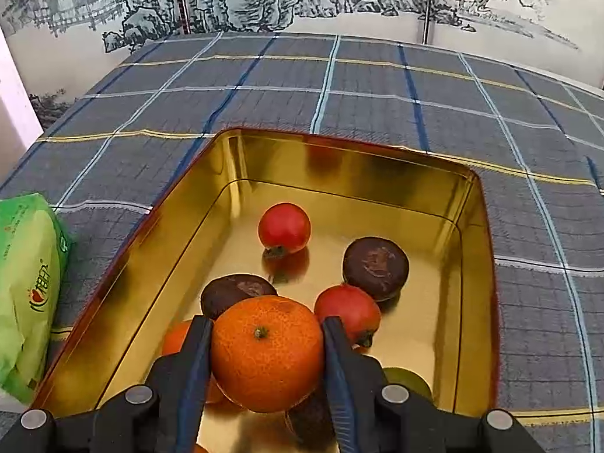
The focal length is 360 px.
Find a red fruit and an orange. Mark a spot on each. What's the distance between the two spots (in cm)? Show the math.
Red fruit: pixel (343, 300), depth ≈ 16.8 cm
Orange: pixel (268, 358), depth ≈ 9.5 cm
Difference across the image ≈ 3.6 cm
Depth difference = 16.8 − 9.5 = 7.3 cm
Total distance = √(difference across the image² + depth difference²) = √(3.6² + 7.3²) = 8.1 cm
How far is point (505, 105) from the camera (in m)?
0.361
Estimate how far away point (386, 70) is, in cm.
42.3
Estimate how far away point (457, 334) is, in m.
0.177
